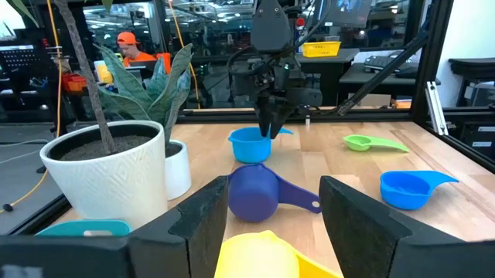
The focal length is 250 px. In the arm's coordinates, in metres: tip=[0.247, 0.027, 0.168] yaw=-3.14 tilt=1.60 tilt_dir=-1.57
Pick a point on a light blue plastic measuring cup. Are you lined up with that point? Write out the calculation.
Light blue plastic measuring cup: at (250, 144)
Going straight down, the gripper lands: below the picture
Offset right in the picture ≈ -0.013 m
Offset up in the picture ≈ 0.375 m
Picture right, in the arm's axes = (cos(yaw), sin(yaw)) = (cos(-3.14), sin(-3.14)) = (-1.000, -0.002)
Picture up, in the arm's axes = (-sin(yaw), cos(yaw)) = (0.002, -1.000)
Move = offset right * picture right + offset up * picture up = -0.013 * (-1.000, -0.002) + 0.375 * (0.002, -1.000) = (0.014, -0.375) m
Target = tip + move = (0.247, 0.027) + (0.014, -0.375) = (0.261, -0.348) m
Distance to move = sqrt(0.014^2 + (-0.375)^2) = 0.375 m
Lined up (within 0.02 m)? 0.375 >= 0.02, so no
